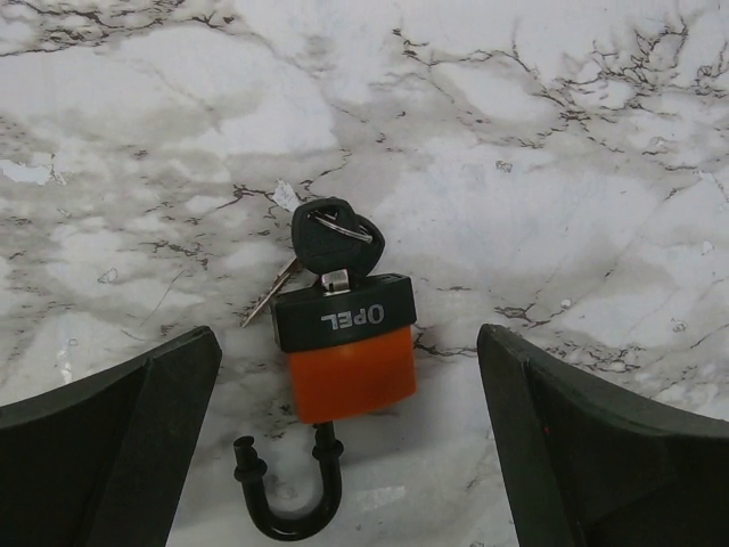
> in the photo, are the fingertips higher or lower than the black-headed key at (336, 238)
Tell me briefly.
In the photo, the fingertips appear lower than the black-headed key at (336, 238).
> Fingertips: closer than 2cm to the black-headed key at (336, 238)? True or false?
False
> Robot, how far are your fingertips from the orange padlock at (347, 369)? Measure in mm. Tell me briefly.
The gap from the gripper tips to the orange padlock at (347, 369) is around 13mm.
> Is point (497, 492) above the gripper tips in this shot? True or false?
False.
